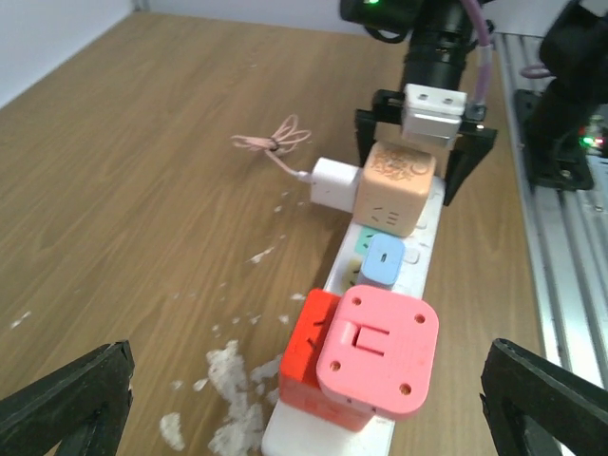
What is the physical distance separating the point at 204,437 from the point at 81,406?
224 millimetres

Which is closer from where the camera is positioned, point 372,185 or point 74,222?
point 372,185

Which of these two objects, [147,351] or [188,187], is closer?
[147,351]

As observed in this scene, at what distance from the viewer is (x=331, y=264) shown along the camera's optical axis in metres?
0.36

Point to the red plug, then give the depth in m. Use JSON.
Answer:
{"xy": [302, 351], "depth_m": 0.208}

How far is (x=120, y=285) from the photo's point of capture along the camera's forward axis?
0.35 m

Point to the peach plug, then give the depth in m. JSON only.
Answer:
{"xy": [394, 190], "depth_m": 0.301}

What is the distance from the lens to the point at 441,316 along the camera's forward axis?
0.33 m

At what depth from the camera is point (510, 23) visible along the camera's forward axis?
0.67 m

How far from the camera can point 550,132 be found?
0.44 metres

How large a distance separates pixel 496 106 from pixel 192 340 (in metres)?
0.51

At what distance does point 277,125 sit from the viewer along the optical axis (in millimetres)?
505

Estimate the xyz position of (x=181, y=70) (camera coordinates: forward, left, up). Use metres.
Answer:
(0.601, 0.196, 0.261)

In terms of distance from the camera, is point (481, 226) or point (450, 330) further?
point (481, 226)

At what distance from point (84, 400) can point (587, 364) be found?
36.3 cm

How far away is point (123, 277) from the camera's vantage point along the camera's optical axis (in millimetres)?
352

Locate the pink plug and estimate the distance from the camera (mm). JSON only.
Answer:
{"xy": [378, 353], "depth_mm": 195}

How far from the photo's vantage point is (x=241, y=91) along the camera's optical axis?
22.00 inches

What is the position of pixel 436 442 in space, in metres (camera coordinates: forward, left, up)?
(0.264, -0.096, -0.151)

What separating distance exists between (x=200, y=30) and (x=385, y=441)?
2.405 feet

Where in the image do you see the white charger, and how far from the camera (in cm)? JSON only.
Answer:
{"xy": [332, 182], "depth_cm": 33.3}
